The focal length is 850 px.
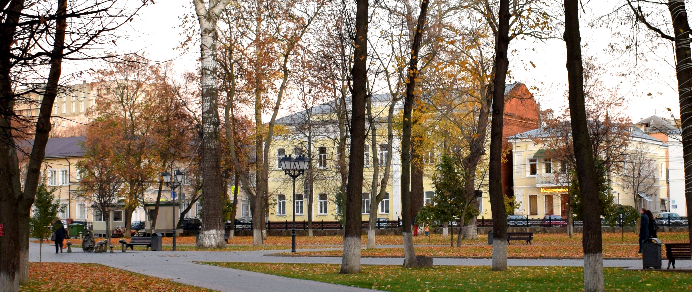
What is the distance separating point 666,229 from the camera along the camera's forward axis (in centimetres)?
5040

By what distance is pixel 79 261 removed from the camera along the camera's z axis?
28.6 meters

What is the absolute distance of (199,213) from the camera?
57587 millimetres

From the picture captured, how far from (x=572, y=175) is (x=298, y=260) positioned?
68.6 ft

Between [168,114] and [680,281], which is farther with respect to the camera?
[168,114]

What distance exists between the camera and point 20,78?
6062mm

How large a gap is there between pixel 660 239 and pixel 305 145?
2872 centimetres

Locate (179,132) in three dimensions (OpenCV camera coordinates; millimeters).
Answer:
(-8760, -659, 45940)

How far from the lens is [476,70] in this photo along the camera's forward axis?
25938 millimetres

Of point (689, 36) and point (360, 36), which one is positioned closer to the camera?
point (689, 36)

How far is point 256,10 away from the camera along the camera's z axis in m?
37.7

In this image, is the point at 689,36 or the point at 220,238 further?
the point at 220,238

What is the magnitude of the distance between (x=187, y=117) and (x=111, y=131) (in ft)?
46.1

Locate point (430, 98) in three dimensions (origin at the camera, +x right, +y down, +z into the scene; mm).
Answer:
(3819, -2106, 37836)

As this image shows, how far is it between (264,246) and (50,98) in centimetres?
2978

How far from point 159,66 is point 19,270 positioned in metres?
29.1

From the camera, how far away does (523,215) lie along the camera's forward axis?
6988cm

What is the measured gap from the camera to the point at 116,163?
5223 cm

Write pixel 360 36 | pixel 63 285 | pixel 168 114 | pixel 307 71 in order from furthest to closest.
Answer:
pixel 168 114 → pixel 307 71 → pixel 360 36 → pixel 63 285

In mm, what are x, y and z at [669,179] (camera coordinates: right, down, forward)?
(27416, 2831, 70178)

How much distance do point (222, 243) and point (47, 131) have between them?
2731 cm

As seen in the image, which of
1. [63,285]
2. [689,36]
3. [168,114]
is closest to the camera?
[689,36]

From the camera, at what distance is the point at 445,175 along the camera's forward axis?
135ft
